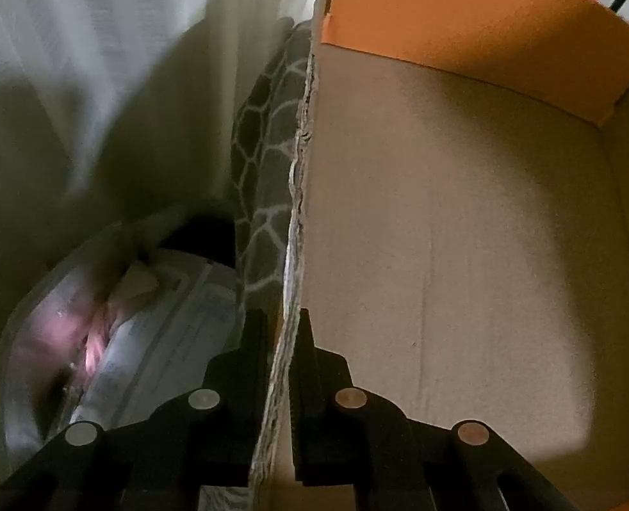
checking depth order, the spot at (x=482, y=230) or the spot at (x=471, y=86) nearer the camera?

spot at (x=482, y=230)

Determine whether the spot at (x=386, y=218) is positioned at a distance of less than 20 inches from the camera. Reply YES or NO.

YES

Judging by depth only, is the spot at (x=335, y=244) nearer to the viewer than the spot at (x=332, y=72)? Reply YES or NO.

YES

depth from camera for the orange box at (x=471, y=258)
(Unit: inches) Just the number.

7.4

